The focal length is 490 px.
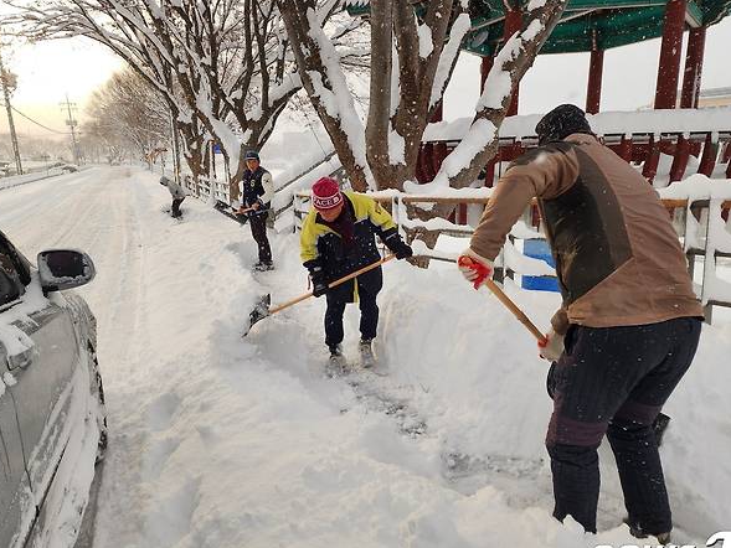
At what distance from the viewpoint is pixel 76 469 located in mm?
2085

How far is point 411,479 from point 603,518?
3.42ft

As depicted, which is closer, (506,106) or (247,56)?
(506,106)

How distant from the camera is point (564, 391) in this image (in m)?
1.99

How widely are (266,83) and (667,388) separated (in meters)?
11.8

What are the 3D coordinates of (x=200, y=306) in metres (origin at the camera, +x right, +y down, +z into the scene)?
(-1.95, 0.39, 5.73)

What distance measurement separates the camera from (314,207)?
158 inches

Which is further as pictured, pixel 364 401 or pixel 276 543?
pixel 364 401

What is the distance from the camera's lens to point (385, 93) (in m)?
5.47

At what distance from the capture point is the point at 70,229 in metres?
12.2

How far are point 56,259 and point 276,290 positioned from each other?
472cm

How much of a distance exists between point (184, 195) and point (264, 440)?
41.2 feet

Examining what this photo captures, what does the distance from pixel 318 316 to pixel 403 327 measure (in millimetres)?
1428

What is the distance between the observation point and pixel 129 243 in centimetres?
1046

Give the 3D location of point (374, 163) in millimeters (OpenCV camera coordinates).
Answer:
(101, -1332, 5916)

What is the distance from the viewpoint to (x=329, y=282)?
14.3ft

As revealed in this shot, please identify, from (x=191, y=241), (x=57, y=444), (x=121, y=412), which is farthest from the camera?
(x=191, y=241)

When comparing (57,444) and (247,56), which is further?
(247,56)

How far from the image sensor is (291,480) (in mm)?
2387

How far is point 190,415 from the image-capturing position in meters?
3.21

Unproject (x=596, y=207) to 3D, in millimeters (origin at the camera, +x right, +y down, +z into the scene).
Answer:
(848, -243, 1836)

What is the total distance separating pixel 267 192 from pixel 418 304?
449 cm

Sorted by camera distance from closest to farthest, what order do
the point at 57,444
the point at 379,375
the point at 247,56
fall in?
the point at 57,444
the point at 379,375
the point at 247,56
